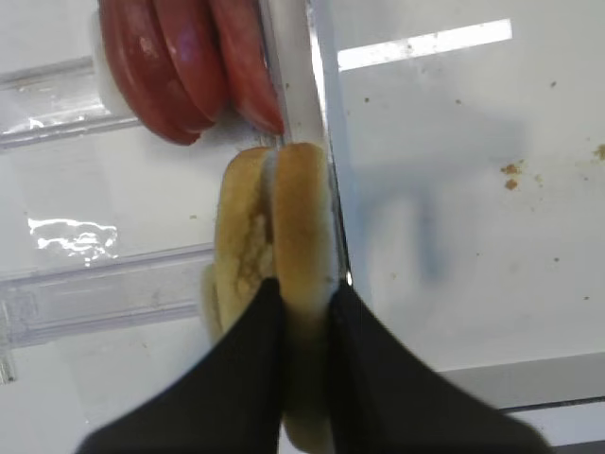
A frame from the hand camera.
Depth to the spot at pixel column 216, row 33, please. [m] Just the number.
0.167

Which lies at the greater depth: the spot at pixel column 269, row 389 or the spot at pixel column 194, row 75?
spot at pixel column 194, row 75

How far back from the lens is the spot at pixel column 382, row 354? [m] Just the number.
0.080

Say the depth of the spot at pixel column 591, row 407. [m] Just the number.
0.237

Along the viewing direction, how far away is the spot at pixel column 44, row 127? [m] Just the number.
0.233

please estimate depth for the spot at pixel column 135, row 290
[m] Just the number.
0.244

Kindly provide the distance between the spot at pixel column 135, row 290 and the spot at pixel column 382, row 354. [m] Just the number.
0.193

